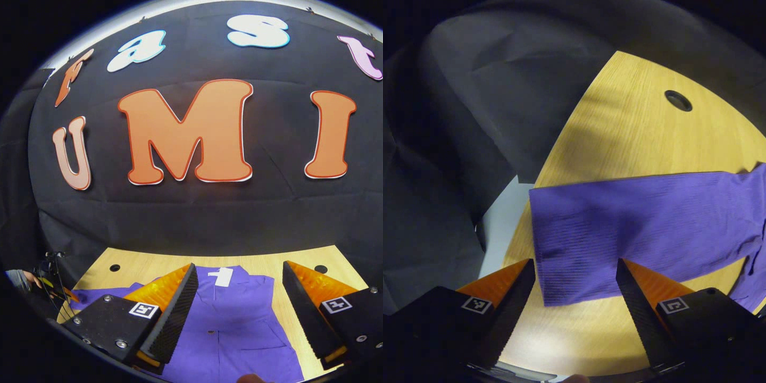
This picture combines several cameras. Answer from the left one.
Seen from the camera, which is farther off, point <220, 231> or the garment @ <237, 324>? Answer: Point <220, 231> lies farther out.
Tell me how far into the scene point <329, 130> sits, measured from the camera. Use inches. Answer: Maybe 12.4 in.
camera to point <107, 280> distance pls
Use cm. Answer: It's 54.2 cm away.
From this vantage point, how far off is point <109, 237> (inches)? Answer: Somewhere near 26.6 in.
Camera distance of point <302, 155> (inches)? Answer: The depth is 14.5 in.
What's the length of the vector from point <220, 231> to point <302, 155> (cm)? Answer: 37.3 cm
